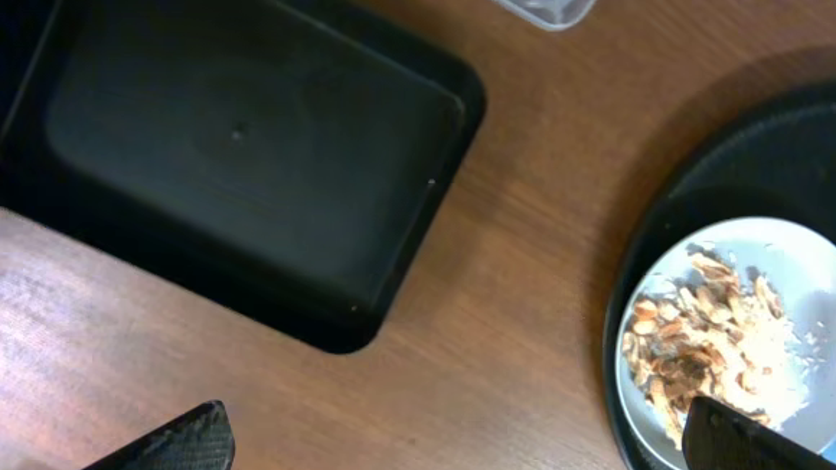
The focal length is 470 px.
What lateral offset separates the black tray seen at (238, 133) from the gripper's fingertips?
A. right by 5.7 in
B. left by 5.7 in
B.
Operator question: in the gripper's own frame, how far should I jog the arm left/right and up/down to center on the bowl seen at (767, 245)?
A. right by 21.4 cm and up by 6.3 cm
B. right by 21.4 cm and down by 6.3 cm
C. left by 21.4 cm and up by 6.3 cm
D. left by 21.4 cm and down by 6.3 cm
B.
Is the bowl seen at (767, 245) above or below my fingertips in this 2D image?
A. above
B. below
A.
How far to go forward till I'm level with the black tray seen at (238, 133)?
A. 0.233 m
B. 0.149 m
A.
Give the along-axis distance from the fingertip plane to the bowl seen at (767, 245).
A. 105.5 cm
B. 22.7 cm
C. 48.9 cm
B.
